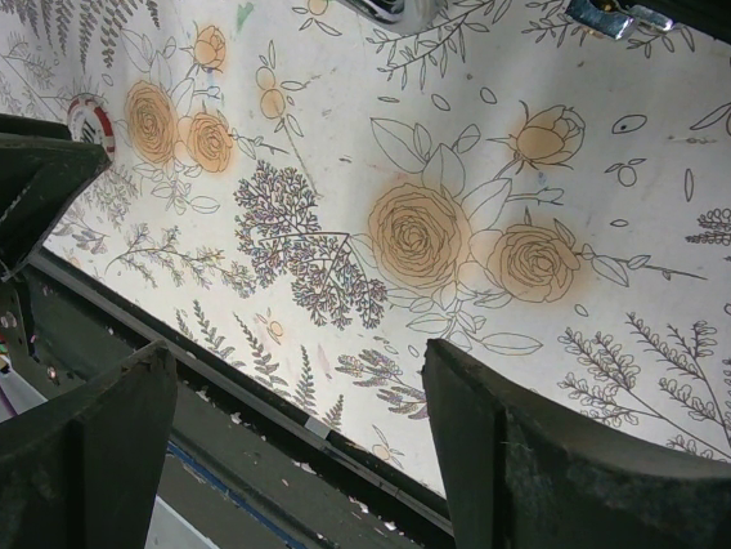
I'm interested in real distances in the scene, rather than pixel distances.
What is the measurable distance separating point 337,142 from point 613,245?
9.9 cm

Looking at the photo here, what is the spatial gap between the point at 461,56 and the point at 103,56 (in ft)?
0.612

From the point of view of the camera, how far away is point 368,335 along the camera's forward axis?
23.2 cm

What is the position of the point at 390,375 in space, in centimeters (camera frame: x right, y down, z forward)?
(1.0, 4.2, 23.2)

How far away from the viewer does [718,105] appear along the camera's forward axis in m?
0.146

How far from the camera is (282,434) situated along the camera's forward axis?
0.291 metres

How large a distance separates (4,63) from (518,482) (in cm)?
37.0

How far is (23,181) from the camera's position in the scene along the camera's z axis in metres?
0.228

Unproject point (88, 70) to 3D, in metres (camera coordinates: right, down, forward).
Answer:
(-0.144, -0.106, 0.274)

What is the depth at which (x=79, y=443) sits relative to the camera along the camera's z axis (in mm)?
79

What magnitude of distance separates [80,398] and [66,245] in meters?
0.295

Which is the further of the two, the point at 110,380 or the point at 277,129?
the point at 277,129

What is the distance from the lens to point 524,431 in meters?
0.086

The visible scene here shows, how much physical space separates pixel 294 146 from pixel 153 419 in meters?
0.132

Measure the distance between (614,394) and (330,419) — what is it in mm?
126

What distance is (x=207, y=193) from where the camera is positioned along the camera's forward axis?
255 mm

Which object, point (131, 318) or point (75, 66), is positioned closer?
point (75, 66)

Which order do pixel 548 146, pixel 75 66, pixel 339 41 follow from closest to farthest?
1. pixel 548 146
2. pixel 339 41
3. pixel 75 66

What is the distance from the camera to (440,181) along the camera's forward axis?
0.192 metres

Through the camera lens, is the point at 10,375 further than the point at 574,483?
Yes

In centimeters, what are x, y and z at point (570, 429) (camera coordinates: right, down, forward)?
(3.0, 2.3, 8.7)

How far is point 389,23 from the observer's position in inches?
6.74

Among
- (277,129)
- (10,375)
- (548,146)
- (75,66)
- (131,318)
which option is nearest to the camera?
(548,146)
